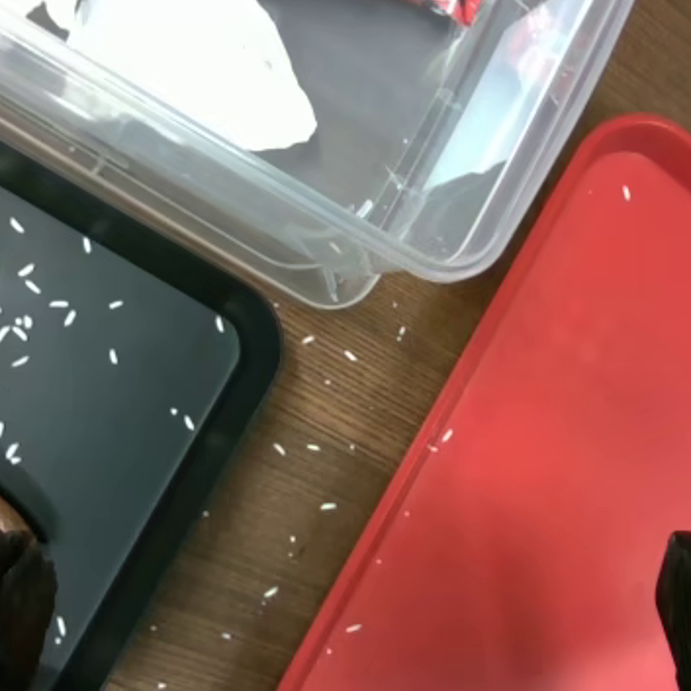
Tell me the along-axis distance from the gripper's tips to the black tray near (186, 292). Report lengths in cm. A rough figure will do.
Approx. 16 centimetres.

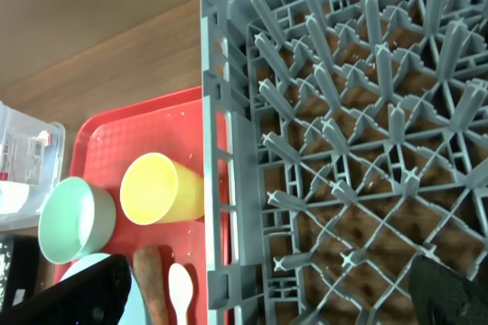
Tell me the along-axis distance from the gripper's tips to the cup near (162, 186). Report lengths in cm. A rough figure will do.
Approx. 23 centimetres.

